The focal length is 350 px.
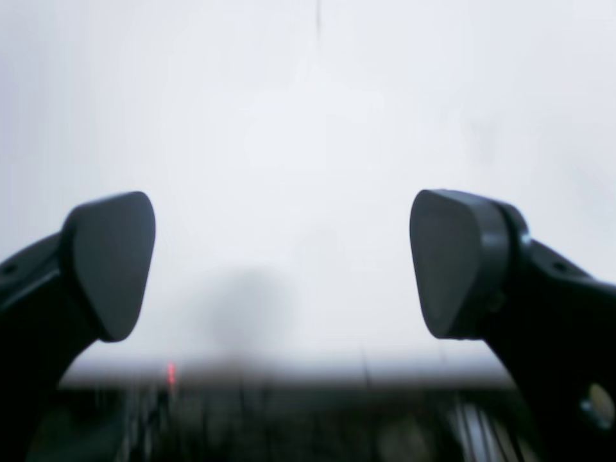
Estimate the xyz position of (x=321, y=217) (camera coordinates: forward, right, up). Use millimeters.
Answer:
(182, 7, 7)

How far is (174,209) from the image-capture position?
199mm

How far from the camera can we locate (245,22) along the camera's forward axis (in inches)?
8.95

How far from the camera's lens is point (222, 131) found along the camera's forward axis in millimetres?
209

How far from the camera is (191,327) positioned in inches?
7.13

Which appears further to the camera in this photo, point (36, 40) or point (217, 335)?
point (36, 40)

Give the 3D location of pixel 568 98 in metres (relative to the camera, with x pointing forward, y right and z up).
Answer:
(0.178, 0.129, 0.066)

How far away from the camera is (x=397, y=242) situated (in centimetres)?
17.3

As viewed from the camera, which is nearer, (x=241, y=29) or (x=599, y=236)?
(x=599, y=236)

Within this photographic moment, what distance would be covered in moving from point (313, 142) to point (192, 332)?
0.398 feet

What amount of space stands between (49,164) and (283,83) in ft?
0.535

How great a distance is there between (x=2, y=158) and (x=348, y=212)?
24.2 cm

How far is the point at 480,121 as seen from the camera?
7.14 inches

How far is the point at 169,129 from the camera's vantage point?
21.6 centimetres

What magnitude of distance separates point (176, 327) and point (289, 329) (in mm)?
62

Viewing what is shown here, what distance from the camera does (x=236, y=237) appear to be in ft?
0.613

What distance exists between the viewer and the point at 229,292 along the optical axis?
181 mm

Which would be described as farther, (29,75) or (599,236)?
(29,75)

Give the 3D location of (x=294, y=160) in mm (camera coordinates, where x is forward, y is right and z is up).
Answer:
(194, -8, 39)

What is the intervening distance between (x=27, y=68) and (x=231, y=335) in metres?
0.255
